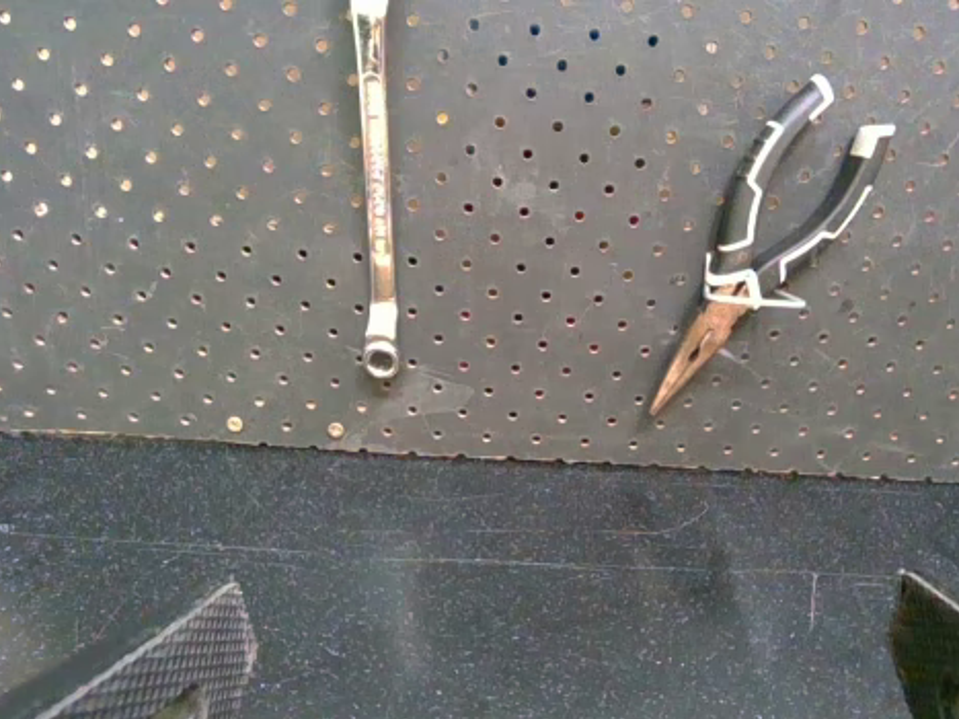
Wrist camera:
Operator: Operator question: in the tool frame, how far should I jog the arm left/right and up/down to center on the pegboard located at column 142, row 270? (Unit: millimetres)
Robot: 212 mm left, then 24 mm down
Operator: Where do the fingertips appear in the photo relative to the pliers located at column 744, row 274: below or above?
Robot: below
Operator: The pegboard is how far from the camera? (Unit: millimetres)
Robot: 316 mm
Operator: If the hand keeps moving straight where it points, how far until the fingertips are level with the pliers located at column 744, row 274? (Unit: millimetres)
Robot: 234 mm
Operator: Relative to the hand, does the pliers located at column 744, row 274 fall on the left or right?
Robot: right
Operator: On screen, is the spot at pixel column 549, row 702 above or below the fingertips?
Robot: below
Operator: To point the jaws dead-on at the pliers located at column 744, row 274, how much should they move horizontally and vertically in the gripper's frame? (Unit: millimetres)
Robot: 73 mm right, then 24 mm down
